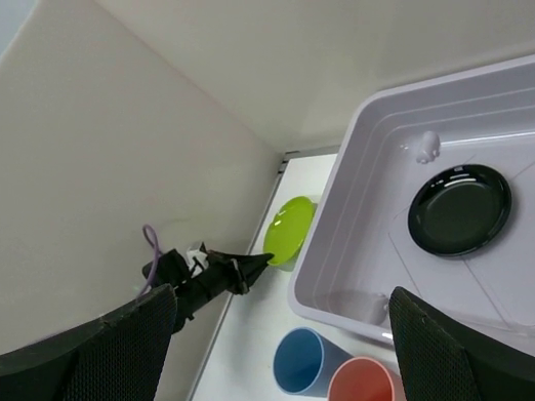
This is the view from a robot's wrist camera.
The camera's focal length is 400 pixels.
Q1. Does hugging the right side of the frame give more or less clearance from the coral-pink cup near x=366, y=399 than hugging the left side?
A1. less

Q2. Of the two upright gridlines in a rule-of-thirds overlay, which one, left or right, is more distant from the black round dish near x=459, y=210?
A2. left

